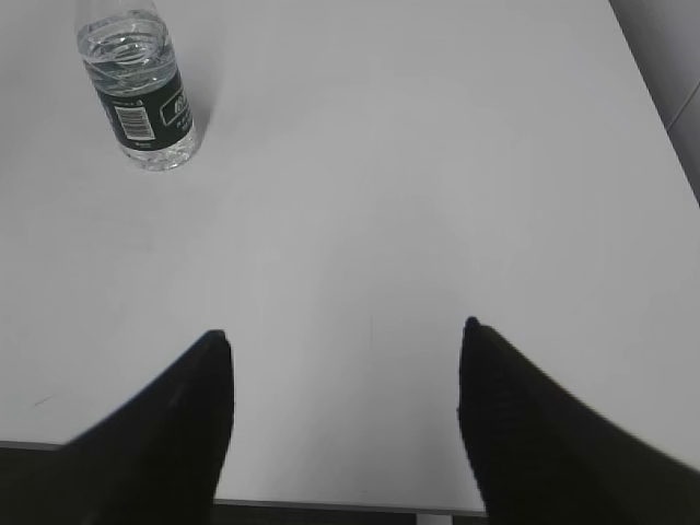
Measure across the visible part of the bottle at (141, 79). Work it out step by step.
Real size ≈ 5.8 cm
Edges: (96, 93), (178, 68)
Size in pixels = √((178 - 96)² + (93 - 68)²) = 86 px
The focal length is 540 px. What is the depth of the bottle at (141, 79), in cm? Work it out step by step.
Depth = focal length × real size / size in pixels = 540 × 5.8 / 86 = 36.4 cm
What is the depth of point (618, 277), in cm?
39.9
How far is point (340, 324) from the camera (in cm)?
36.7
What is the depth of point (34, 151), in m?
0.447
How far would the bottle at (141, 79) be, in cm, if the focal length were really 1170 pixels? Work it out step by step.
Depth = focal length × real size / size in pixels = 1170 × 5.8 / 86 = 78.9 cm
